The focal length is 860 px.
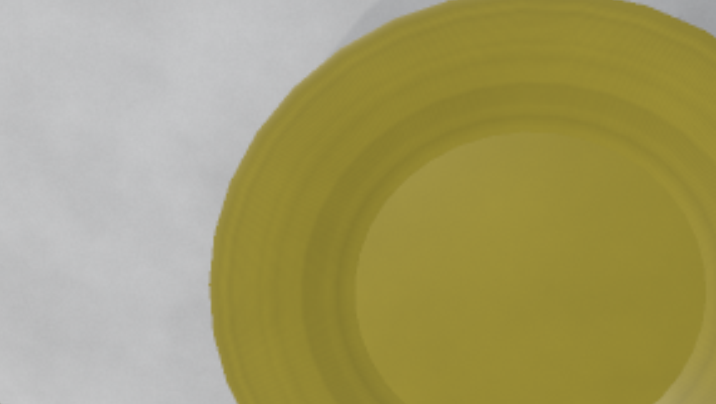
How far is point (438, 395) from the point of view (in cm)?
30.5

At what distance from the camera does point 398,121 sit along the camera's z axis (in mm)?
270

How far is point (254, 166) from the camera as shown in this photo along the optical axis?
272 mm

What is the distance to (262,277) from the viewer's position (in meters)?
0.289

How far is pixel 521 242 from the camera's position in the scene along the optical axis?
28.2cm

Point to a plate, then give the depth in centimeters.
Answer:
(536, 284), 28.6 centimeters

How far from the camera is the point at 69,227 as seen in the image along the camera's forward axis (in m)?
0.312

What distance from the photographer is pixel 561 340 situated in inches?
11.45

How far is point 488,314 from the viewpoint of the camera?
0.959 ft
